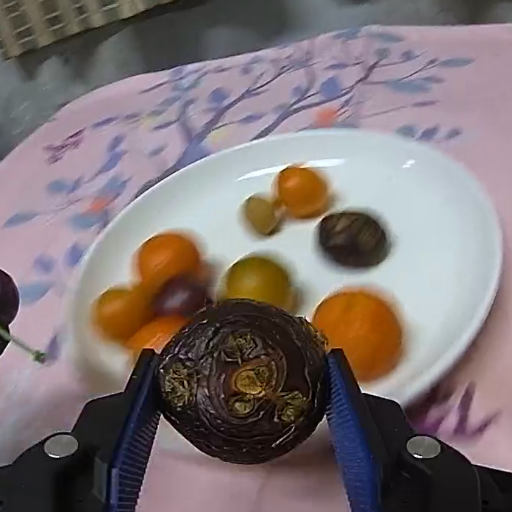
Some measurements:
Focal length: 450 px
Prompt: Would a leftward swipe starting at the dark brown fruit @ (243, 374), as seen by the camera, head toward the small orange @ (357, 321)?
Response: no

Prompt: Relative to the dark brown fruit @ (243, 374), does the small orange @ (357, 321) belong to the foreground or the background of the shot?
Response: the background

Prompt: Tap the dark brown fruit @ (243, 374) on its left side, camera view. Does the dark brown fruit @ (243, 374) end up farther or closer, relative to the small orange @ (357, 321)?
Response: closer

